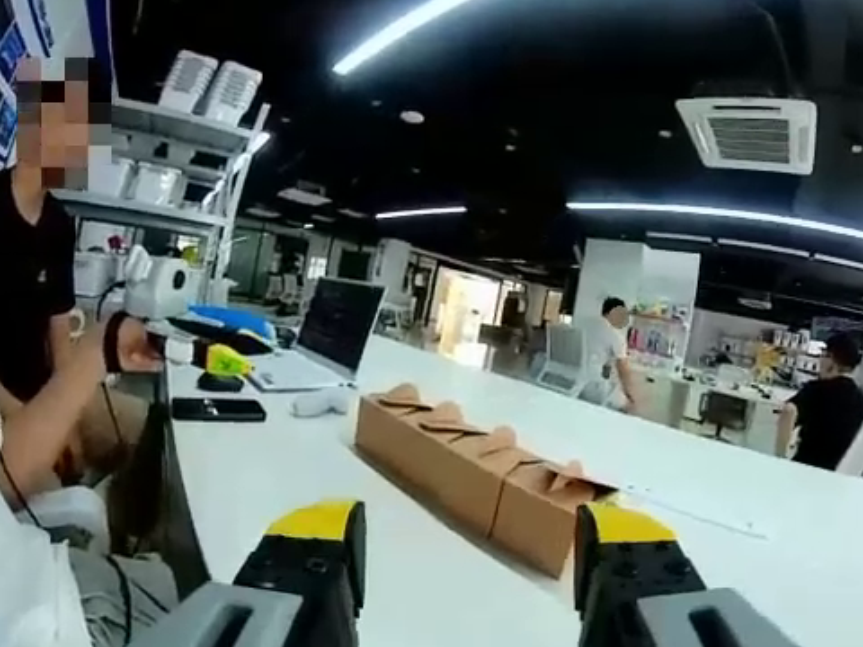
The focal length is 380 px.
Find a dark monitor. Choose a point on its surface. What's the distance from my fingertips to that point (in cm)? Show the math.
Where the fingertips would meet: at (501, 485), depth ≈ 12.8 cm
Dark monitor: at (342, 311), depth ≈ 97.7 cm
Forward = object depth - fingertip depth = 97.7 - 12.8 = 84.9 cm
Right of the fingertips ≈ -35.4 cm
Down from the fingertips ≈ -10.7 cm
Total distance = √(forward² + right² + down²) = √(84.9² + (-35.4)² + (-10.7)²) = 92.6 cm
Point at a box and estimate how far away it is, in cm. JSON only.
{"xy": [513, 498], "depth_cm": 36.1}
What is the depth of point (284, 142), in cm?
386.8
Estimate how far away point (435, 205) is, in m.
5.101
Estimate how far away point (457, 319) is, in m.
5.269
